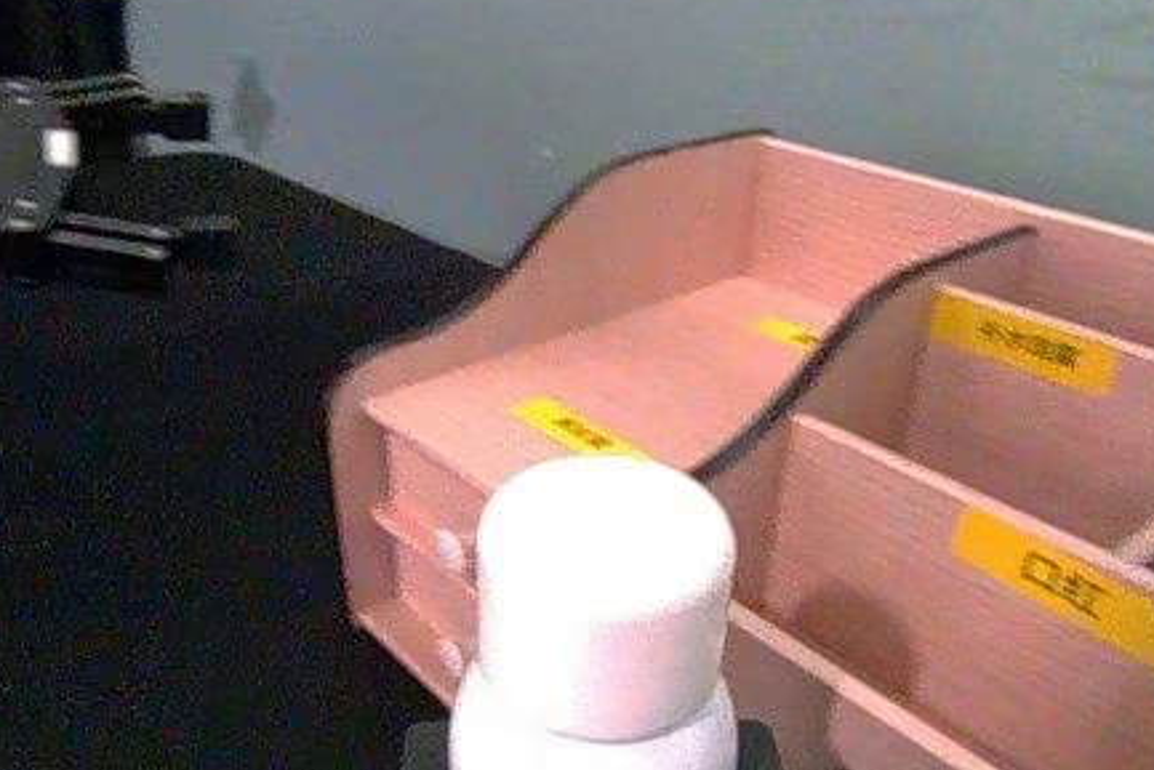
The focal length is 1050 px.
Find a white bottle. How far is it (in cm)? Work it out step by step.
Pixel: (590, 715)
Edges: (451, 723), (734, 723)
Span in pixels = 734 − 451 = 283 px
Physical span ≈ 3.8 cm
Depth = focal length × physical span / span in pixels = 1050 × 3.8 / 283 = 14.1 cm
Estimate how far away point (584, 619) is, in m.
0.12
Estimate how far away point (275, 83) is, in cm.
77.8
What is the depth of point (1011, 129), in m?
0.39
